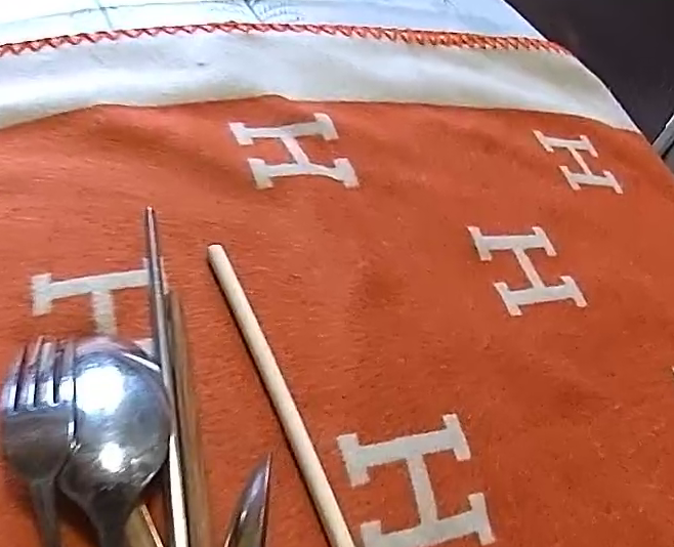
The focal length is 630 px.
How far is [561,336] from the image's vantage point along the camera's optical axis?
0.809ft

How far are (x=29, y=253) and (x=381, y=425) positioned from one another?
13.2 cm

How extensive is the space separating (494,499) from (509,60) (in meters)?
0.30

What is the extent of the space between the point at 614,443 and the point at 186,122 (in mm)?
214

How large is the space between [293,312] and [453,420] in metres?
0.06

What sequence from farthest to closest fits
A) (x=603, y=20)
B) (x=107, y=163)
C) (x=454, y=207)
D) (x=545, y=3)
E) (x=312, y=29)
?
(x=545, y=3) → (x=603, y=20) → (x=312, y=29) → (x=454, y=207) → (x=107, y=163)

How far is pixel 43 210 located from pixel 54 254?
23 mm

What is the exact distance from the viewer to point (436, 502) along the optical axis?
185mm

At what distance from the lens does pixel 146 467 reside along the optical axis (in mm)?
153

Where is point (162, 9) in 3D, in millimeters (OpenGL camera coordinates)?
(-88, 158, -337)

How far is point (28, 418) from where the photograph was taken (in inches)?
5.83

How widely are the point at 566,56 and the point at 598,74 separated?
0.39 m

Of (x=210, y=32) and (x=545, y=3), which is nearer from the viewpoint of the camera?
(x=210, y=32)

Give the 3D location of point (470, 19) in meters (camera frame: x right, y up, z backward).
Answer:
(0.106, 0.189, -0.434)

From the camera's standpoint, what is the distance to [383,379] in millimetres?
206

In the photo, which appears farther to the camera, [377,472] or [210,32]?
[210,32]

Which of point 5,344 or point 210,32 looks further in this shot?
point 210,32

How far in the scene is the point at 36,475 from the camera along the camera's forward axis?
0.14 meters

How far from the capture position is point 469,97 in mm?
342

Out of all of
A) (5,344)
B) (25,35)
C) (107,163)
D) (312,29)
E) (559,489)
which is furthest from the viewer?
(312,29)

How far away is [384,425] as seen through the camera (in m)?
0.20

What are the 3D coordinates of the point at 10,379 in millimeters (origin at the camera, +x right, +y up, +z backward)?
(-91, -27, -159)

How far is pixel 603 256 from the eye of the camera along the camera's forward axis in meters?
0.29
